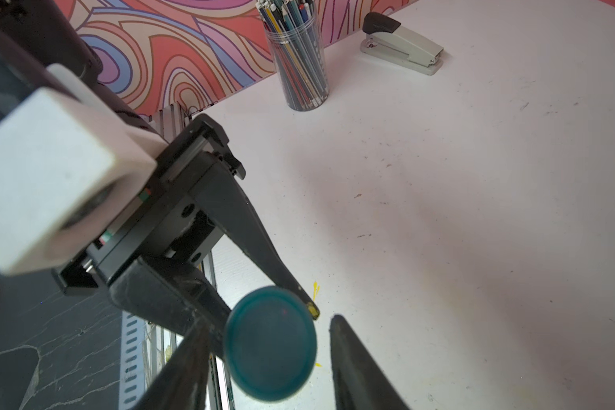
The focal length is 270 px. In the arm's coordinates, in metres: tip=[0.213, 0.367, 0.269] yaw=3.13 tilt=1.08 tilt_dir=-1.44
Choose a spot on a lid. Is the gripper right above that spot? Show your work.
Lid: pixel (270, 347)
Spot straight below the gripper: (273, 331)
Error right in the image: about -0.001 m
Error up in the image: about -0.004 m
Image right, in the arm's axes = (cos(yaw), sin(yaw)) = (cos(3.13), sin(3.13)) = (-1.000, 0.012)
Image up, in the arm's axes = (-sin(yaw), cos(yaw)) = (-0.012, -1.000)
Move = error right * image right + error up * image up = -0.001 * (-1.000, 0.012) + (-0.004) * (-0.012, -1.000) = (0.001, 0.004) m
Target = tip + move = (0.213, 0.367) + (0.001, 0.004) = (0.214, 0.371) m
Length of the move = sqrt(0.001^2 + 0.004^2) = 0.004 m
Lined up (within 0.02 m)? 0.004 < 0.02, so yes
